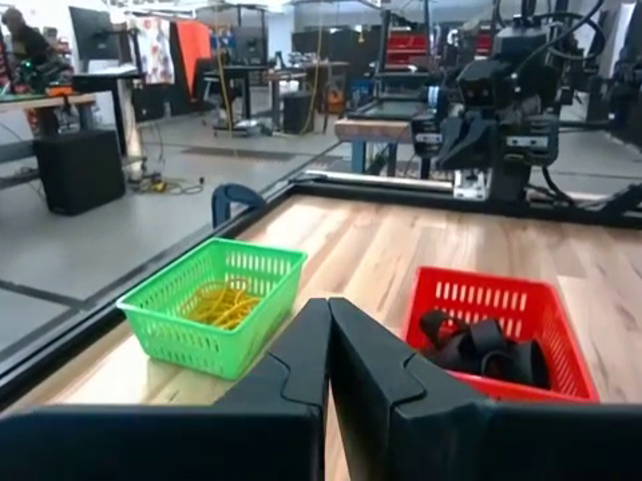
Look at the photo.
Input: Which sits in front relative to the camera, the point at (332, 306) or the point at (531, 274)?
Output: the point at (332, 306)
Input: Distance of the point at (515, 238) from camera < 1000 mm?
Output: yep
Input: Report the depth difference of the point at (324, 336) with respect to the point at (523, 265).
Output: -463 mm
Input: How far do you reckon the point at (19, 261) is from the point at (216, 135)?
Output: 3739 mm
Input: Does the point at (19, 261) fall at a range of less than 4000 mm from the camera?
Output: yep
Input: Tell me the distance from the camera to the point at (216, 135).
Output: 5890 mm
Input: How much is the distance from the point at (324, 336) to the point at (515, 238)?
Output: 606 mm
